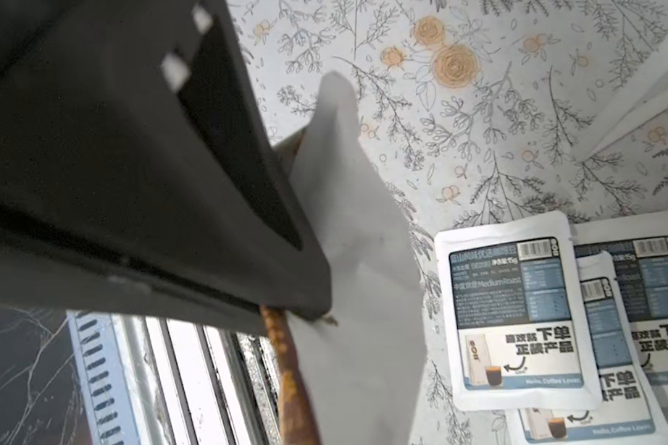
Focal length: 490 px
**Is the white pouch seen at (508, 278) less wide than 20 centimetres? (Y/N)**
Y

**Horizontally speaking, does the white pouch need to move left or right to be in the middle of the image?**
left

